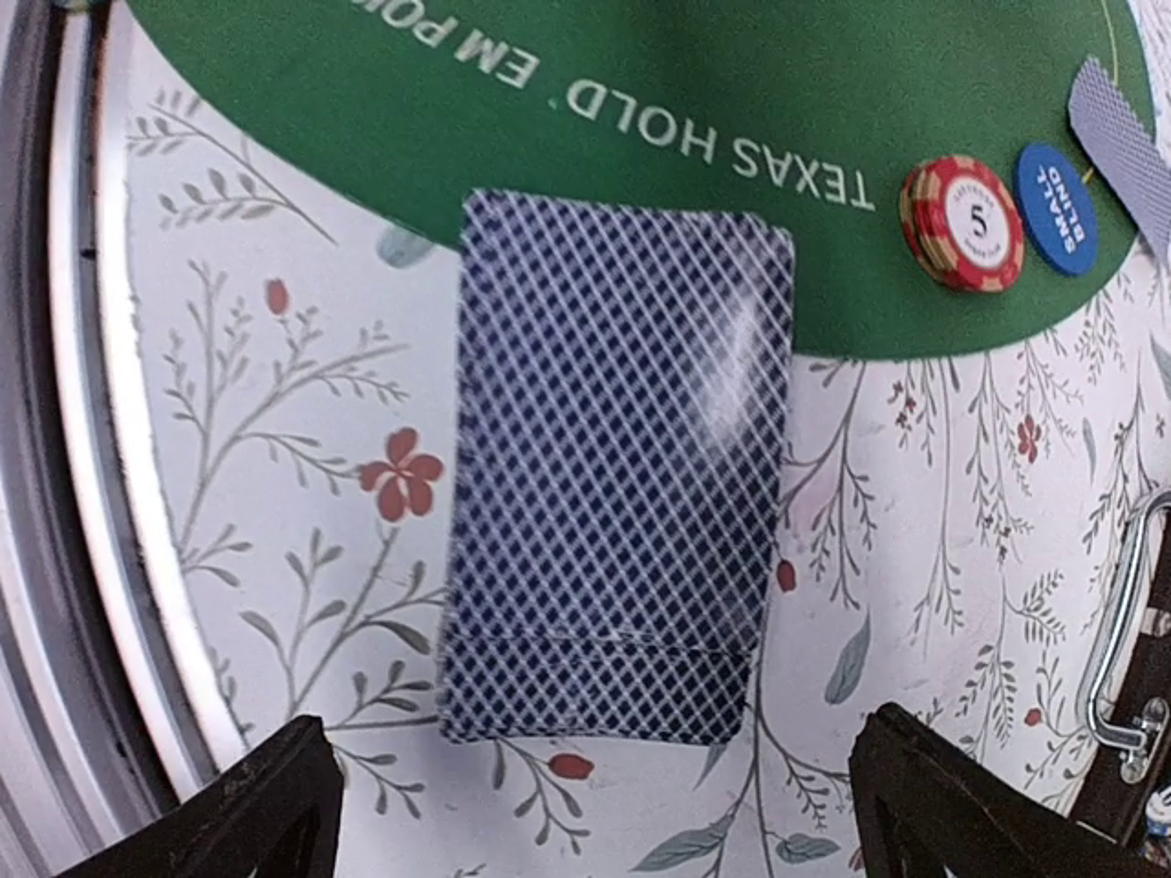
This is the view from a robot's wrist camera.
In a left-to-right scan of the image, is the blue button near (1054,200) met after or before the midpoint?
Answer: after
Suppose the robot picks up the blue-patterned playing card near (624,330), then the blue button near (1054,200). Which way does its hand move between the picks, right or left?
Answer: right
